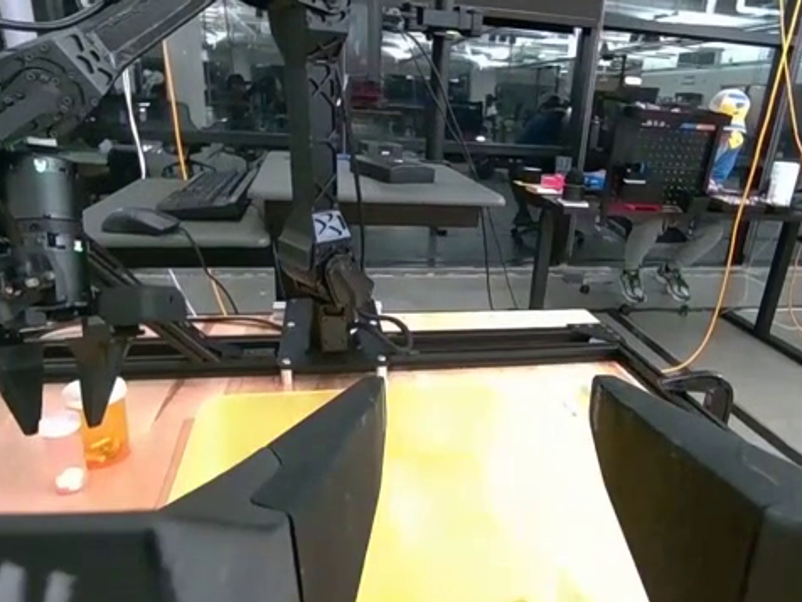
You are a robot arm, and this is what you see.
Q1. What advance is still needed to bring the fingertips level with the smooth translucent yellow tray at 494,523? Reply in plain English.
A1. Depth-wise, along the approach, the smooth translucent yellow tray at 494,523 lies in front of the fingers by 0.247 meters.

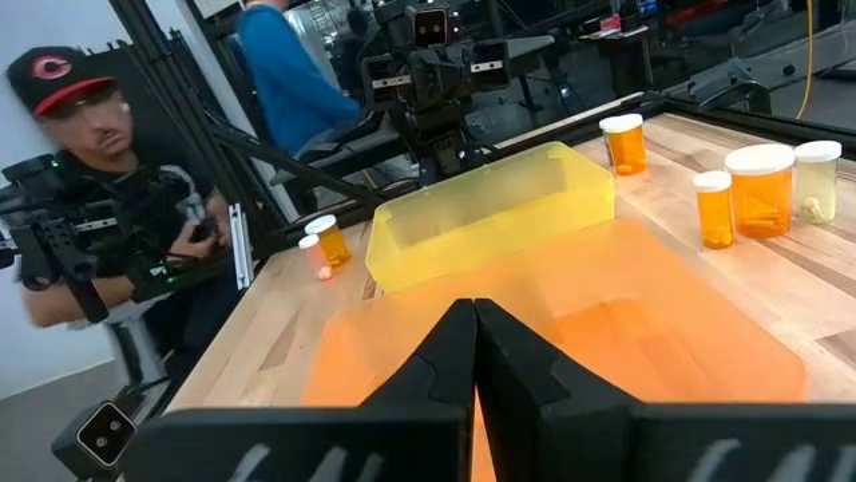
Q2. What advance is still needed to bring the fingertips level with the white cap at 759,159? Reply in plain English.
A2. Depth-wise, along the approach, the white cap at 759,159 lies in front of the fingers by 0.253 meters.

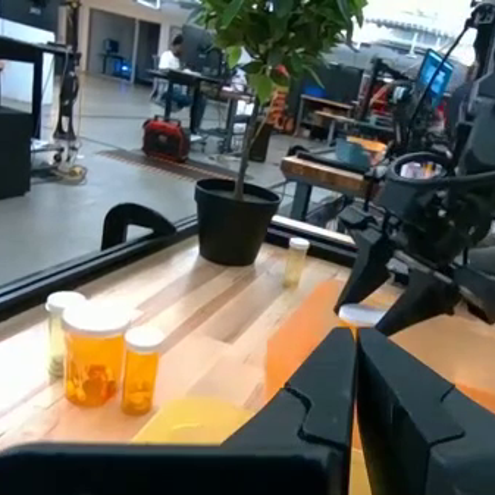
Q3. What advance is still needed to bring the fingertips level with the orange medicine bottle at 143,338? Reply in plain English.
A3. Depth-wise, along the approach, the orange medicine bottle at 143,338 lies in front of the fingers by 0.208 meters.

